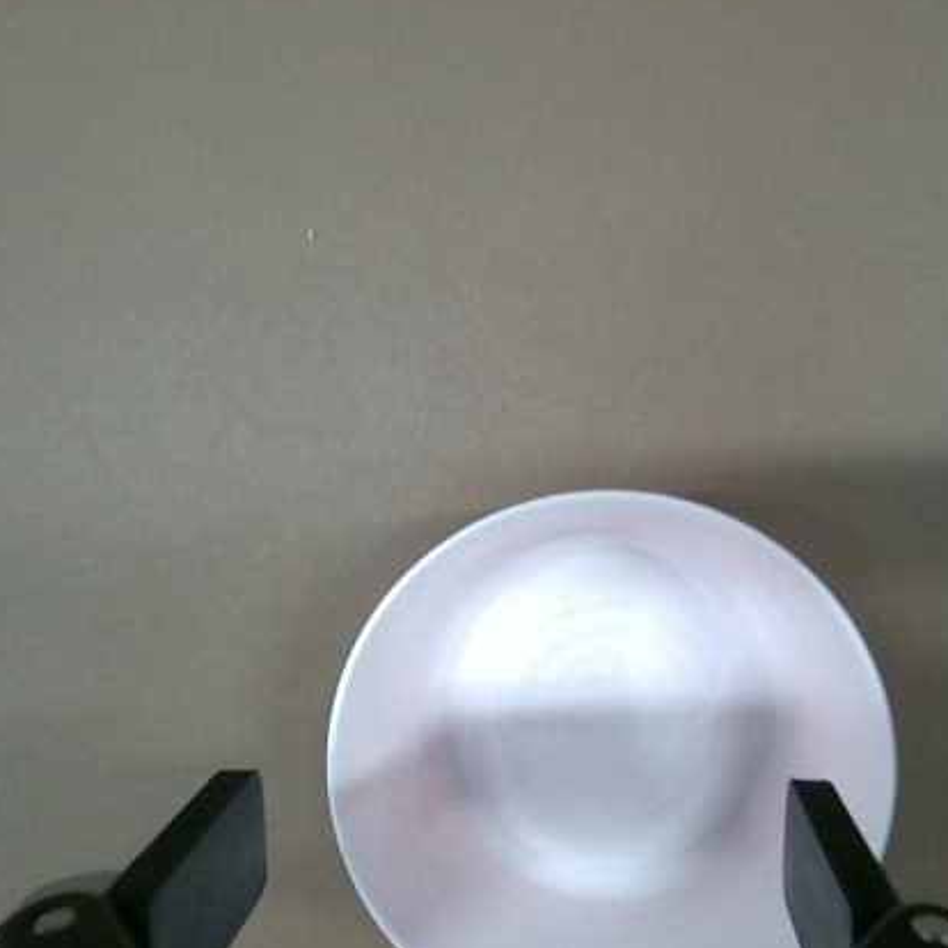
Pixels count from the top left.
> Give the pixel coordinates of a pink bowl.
(610, 747)
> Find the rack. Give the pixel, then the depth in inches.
can't see any rack
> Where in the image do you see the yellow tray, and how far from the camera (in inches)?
not in this picture
